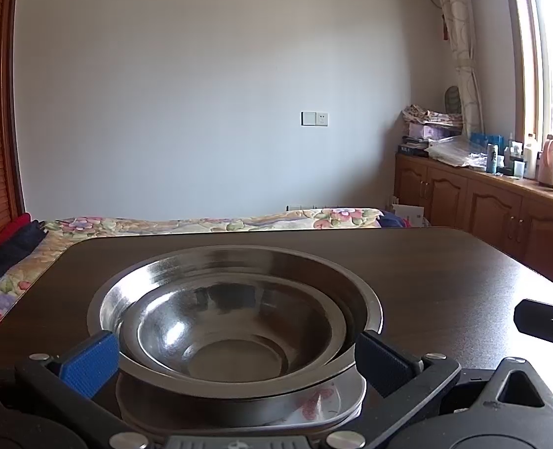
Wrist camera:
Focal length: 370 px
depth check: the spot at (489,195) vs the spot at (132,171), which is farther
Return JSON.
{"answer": "spot at (132,171)"}

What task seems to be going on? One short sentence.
The gripper seems to be handling a stack of metal bowls on a table.

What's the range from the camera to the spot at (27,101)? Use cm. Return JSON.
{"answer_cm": 184}

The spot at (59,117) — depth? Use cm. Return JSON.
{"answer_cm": 193}

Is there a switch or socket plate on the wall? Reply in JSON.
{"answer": "yes"}

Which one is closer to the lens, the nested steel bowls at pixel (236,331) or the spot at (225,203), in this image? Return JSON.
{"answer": "nested steel bowls at pixel (236,331)"}

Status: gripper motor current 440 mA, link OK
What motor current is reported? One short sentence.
The reported motor current is 440 mA.

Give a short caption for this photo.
Gripper around shiny bowls in a bedroom

